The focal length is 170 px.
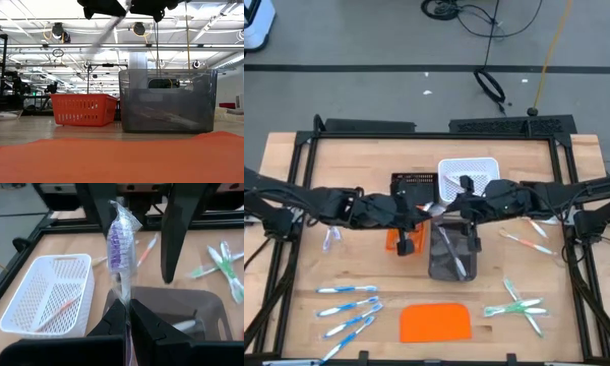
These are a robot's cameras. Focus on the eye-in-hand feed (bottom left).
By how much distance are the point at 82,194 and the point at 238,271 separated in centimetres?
42.3

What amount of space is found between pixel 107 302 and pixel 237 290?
0.948 feet

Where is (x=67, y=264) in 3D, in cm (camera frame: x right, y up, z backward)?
(-13.4, 2.6, -39.9)

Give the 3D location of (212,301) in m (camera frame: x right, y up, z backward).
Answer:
(0.158, -0.048, -0.297)

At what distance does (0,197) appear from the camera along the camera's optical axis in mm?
3109

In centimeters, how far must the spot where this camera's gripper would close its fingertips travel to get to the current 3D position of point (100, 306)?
28.5

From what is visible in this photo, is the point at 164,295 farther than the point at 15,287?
No

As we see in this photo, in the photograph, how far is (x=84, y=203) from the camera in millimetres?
138

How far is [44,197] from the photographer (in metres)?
0.143

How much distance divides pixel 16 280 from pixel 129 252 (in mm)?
482

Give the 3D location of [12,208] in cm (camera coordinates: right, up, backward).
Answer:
(-189.6, 114.0, -272.2)

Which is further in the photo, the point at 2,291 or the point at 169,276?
the point at 2,291

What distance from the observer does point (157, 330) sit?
0.216 ft

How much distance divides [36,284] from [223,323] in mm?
388

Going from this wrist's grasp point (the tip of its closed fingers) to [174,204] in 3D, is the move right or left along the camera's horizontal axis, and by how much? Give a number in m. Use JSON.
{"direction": "right", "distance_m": 0.032}

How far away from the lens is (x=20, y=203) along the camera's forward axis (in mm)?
2823

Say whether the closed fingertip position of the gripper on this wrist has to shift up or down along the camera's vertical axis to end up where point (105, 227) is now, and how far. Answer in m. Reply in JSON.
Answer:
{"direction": "up", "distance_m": 0.053}

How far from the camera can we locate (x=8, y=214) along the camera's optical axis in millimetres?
2602

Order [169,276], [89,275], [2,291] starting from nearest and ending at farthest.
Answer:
[169,276]
[89,275]
[2,291]

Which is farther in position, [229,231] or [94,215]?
[229,231]

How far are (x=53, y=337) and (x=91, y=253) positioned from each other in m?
0.295

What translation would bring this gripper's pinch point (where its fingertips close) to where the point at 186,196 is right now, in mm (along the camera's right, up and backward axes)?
(40, 73, -3)

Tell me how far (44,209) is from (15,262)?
246.2cm

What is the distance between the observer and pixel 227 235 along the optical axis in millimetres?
496

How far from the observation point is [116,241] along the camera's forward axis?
0.324ft

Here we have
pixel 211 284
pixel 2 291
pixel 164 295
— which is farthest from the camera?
pixel 2 291

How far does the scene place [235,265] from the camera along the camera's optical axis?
0.421 meters
